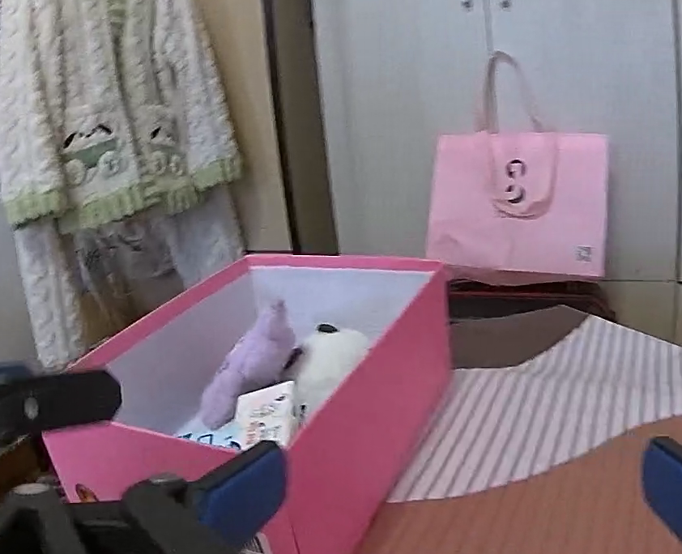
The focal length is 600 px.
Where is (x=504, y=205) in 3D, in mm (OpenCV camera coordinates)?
(282, -127, 1025)

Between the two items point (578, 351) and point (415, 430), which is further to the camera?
point (578, 351)

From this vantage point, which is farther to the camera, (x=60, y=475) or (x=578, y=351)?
(x=578, y=351)

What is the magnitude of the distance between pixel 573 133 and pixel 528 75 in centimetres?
13.8

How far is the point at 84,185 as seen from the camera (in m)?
1.11

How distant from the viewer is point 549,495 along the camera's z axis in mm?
369

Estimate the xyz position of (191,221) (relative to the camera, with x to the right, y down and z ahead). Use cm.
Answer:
(-36.5, -13.5, 143.7)

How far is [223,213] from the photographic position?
146.9 cm

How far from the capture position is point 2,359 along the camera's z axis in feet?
5.18

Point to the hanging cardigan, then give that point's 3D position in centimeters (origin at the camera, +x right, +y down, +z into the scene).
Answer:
[108,79], at (-48.3, -39.4, 111.6)

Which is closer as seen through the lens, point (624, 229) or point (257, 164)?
point (624, 229)

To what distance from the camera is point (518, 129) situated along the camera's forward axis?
108.5 cm

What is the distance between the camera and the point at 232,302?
574 mm

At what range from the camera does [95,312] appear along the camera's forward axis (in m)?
1.66

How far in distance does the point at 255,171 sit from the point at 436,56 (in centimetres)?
54.9

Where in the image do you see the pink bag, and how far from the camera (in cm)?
(518, 205), 101.3 cm

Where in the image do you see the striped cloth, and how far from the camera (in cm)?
(577, 395), 47.6 cm

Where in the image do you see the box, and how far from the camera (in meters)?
(367, 387), 0.359 meters

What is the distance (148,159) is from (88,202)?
17.3cm

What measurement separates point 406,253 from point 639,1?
0.69 m

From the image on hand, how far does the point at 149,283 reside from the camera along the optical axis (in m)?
1.70
